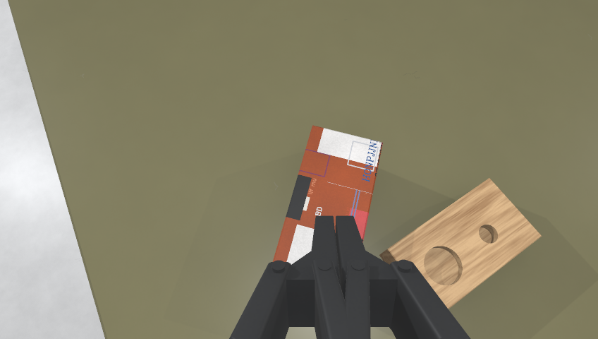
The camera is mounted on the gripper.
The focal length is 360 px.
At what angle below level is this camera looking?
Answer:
67°.
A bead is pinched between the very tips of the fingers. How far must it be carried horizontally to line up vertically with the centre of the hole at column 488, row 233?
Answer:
9.0 cm.
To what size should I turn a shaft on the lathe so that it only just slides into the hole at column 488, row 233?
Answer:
1.0 cm.
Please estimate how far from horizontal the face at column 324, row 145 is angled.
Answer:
0°.
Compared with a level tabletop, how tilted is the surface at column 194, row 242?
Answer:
0°.
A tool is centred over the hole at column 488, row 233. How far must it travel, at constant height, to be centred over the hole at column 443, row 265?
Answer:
3.2 cm.
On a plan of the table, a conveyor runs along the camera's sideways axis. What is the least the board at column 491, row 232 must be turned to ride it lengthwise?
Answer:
33°.
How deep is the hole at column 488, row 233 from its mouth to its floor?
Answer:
0.7 cm.
